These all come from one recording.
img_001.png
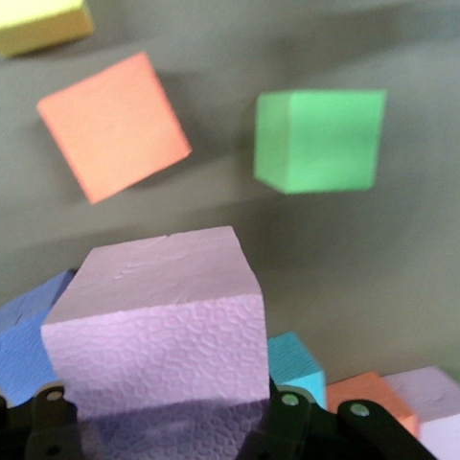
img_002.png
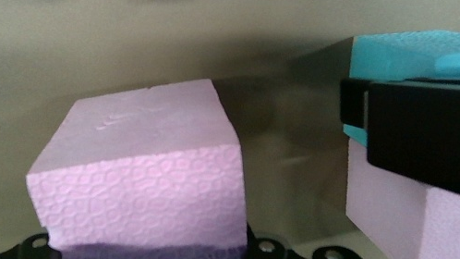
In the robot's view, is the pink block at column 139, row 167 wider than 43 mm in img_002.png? Yep
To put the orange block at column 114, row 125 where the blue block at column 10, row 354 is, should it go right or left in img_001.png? Left
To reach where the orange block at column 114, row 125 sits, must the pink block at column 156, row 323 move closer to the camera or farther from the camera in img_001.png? Farther
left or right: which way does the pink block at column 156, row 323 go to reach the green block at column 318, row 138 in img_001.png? Right
